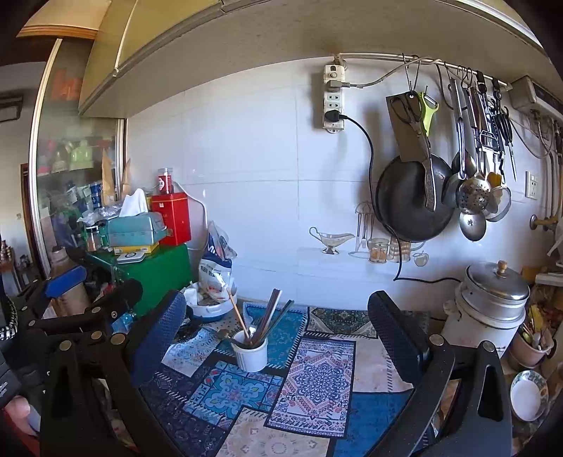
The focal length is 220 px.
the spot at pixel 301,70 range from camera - 51.0 cm
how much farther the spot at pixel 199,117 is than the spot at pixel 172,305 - 57.0 cm
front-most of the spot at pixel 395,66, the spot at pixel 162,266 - The spot at pixel 395,66
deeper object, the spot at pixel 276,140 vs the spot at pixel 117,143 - The spot at pixel 117,143
